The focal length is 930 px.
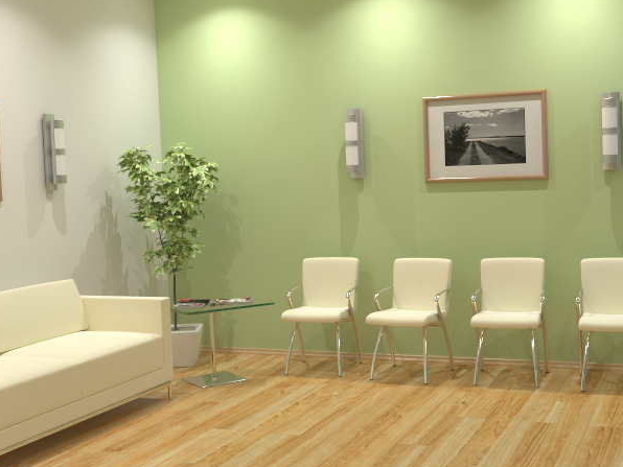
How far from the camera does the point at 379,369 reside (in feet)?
24.5

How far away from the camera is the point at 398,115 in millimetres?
7607

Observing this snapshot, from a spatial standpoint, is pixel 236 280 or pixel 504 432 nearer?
pixel 504 432

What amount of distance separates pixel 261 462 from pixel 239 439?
1.62 ft

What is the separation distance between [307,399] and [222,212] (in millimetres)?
2366

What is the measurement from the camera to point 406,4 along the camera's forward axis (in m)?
7.51

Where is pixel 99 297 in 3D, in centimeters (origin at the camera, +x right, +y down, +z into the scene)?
(-156, 47, 690)

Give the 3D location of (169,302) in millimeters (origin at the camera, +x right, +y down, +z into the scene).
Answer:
(-1023, 498, 6745)

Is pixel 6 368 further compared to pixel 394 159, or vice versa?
pixel 394 159

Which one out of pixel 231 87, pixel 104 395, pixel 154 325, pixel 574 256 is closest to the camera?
pixel 104 395

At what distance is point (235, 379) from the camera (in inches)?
286

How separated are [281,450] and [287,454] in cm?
9

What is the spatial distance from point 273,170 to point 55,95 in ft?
6.36

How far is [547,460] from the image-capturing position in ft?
16.5

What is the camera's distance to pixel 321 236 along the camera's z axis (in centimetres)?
797

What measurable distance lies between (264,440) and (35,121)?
10.1ft

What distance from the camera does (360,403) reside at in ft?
21.0

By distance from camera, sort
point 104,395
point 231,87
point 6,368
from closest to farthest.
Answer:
point 6,368, point 104,395, point 231,87

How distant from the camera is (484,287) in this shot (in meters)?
7.18

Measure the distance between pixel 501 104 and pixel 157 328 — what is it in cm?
315

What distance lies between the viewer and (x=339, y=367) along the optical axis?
23.8 feet

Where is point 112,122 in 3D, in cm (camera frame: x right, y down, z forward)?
(-168, -94, 788)
